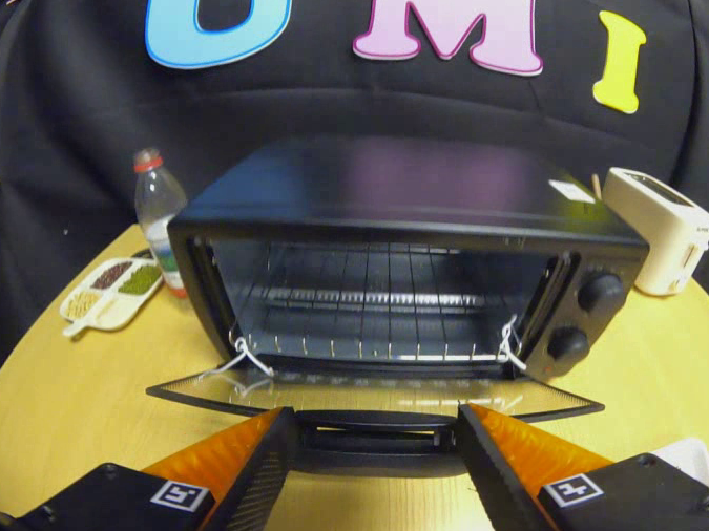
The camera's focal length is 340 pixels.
(1) Depth estimate for the point at (319, 356), please.
[A] 77.5 cm
[B] 49.0 cm
[C] 19.6 cm
[D] 31.0 cm
Solution: [D]
(2) Find the distance between the point at (500, 48) and the camera.
[A] 47.3 cm
[B] 13.3 cm
[C] 25.1 cm
[D] 7.0 cm
Solution: [A]
(3) Let me know the depth of the point at (585, 252).
[A] 29.6 cm
[B] 19.0 cm
Solution: [B]
(4) At what distance from the camera does the point at (484, 119) appear?
[A] 95.2 cm
[B] 33.3 cm
[C] 19.6 cm
[D] 56.3 cm
Solution: [D]
(5) Which of the point at (546, 383) and the point at (299, 122) is at the greater distance from the camera?
[A] the point at (299, 122)
[B] the point at (546, 383)
Solution: [A]
(6) How far does the point at (204, 412) lie from the point of view of this shot?
[A] 7.2 cm
[B] 28.4 cm
[C] 18.0 cm
[D] 11.4 cm
Solution: [B]
(7) How far is the point at (484, 119) located from the point at (500, 48)?
[A] 17.3 cm
[B] 10.4 cm
Solution: [A]
(8) The point at (319, 356) to the point at (585, 252), how far?
[A] 24.5 cm
[B] 15.1 cm
[C] 39.6 cm
Solution: [A]
